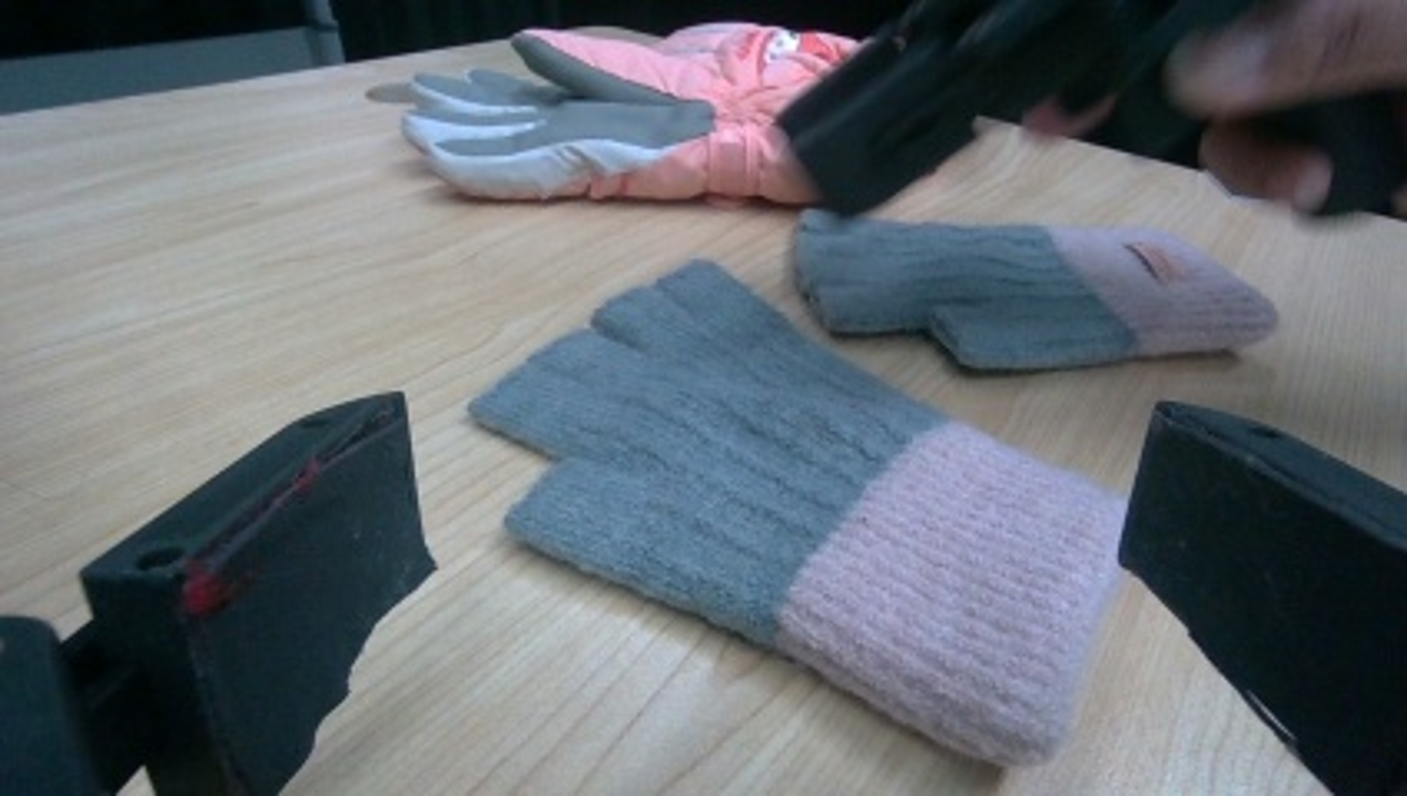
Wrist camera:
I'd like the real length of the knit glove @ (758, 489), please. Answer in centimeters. Approx. 15.2cm.
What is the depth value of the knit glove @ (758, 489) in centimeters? Approx. 16.9cm.
